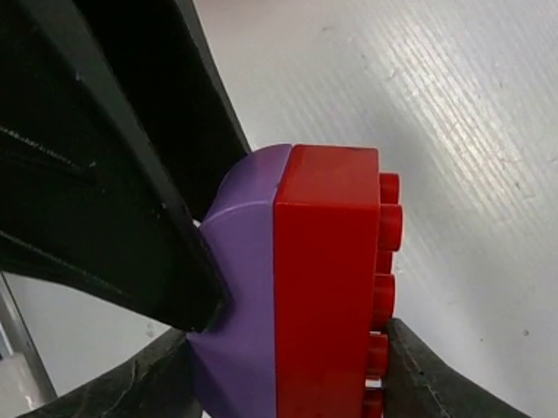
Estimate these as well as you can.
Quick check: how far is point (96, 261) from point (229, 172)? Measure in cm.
It's about 3.4 cm.
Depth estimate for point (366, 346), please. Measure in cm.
Roughly 11.3 cm from the viewpoint.
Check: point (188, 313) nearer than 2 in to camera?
no
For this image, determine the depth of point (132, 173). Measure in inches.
3.8 in.
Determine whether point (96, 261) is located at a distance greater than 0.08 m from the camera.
yes
